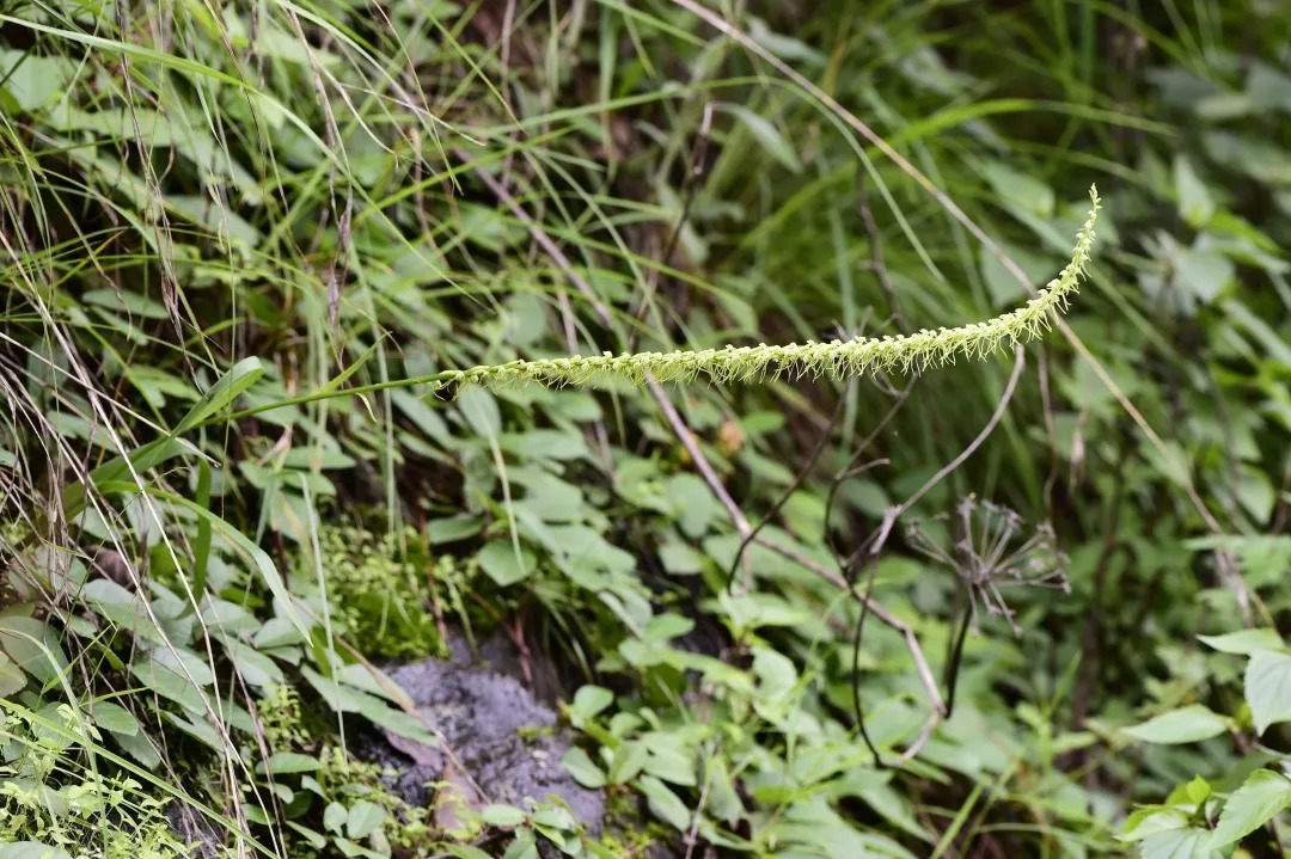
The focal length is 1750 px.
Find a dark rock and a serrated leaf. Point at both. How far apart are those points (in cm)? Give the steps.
Dark rock: pixel (483, 740), depth ~ 83.2 cm
Serrated leaf: pixel (1180, 726), depth ~ 81.7 cm
Difference across the image ~ 32.7 cm
Depth difference = 83.2 - 81.7 = 1.5 cm
Straight-line distance = sqrt(difference across the image**2 + depth difference**2) = sqrt(32.7**2 + 1.5**2) = 32.7 cm
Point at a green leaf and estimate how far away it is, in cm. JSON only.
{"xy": [237, 544], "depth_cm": 70.1}
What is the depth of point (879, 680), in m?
1.036
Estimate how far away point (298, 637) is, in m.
0.770
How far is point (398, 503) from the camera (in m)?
0.913
